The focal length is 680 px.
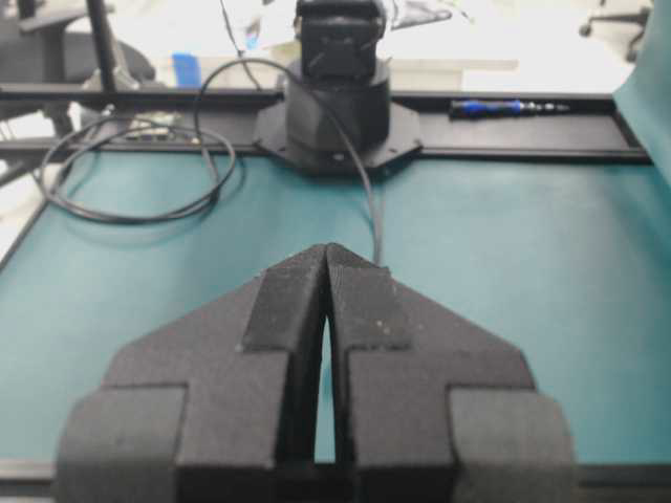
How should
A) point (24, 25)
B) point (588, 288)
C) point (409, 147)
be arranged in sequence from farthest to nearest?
point (24, 25), point (409, 147), point (588, 288)

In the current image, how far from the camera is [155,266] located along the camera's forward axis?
0.651 meters

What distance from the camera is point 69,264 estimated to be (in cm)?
65.3

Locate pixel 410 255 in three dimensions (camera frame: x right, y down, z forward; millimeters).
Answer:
(76, -5, 661)

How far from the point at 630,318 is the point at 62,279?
1.677 feet

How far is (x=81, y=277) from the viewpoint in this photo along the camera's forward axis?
63.7cm

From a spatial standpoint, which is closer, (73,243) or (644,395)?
(644,395)

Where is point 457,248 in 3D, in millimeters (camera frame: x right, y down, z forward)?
(124, -12, 670)

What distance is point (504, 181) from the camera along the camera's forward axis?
2.583 feet

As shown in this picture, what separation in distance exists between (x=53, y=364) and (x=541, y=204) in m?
0.514

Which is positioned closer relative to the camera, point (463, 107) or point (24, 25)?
point (463, 107)

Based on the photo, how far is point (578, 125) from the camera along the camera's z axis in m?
0.867

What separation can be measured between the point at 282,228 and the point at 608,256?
12.79 inches

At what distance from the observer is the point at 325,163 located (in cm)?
74.3

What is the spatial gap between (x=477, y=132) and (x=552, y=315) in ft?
1.099

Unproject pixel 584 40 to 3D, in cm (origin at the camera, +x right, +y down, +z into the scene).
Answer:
(121.9, -106.3, 327.9)

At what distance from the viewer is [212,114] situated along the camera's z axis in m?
0.925

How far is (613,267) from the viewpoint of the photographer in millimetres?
647

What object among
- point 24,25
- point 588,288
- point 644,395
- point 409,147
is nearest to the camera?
point 644,395

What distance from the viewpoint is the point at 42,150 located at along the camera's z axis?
0.825 metres

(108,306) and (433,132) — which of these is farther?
(433,132)

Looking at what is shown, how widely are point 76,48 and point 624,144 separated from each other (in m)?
1.214

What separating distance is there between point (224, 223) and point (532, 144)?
1.264 feet
